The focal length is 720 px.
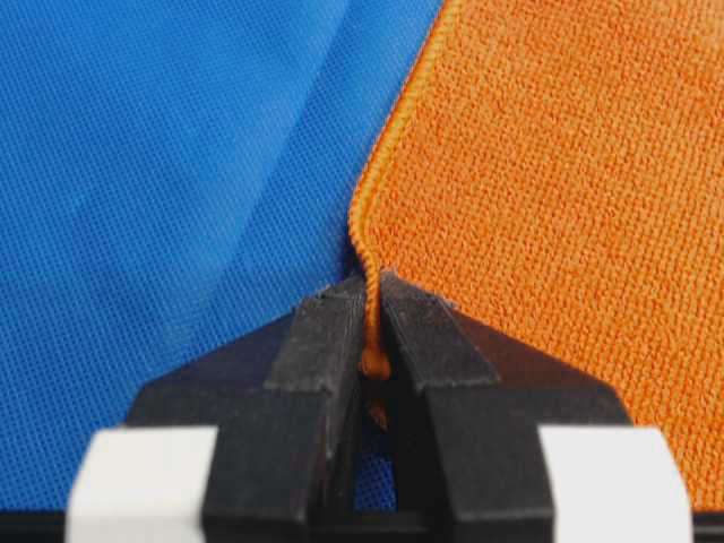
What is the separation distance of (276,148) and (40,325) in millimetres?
62

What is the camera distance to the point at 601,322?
158mm

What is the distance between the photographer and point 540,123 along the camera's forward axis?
0.544 feet

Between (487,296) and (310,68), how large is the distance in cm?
6.6

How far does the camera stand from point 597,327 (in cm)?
15.8

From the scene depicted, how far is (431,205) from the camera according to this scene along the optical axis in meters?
0.164

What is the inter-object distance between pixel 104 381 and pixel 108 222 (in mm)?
34

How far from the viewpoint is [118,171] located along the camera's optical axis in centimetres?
15.9

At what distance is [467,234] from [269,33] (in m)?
0.066

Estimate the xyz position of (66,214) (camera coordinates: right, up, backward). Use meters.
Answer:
(-0.062, 0.011, -0.156)

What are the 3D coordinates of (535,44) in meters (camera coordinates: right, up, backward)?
(0.044, 0.052, -0.169)

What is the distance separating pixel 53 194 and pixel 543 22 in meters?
0.119

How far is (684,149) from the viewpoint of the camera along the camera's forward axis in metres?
0.163

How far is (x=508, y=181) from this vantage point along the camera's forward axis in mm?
164

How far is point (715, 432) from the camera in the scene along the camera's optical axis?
6.02 inches

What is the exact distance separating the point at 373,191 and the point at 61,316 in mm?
73

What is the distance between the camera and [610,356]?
157 mm

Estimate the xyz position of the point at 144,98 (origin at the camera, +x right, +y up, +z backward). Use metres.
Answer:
(-0.047, 0.038, -0.164)
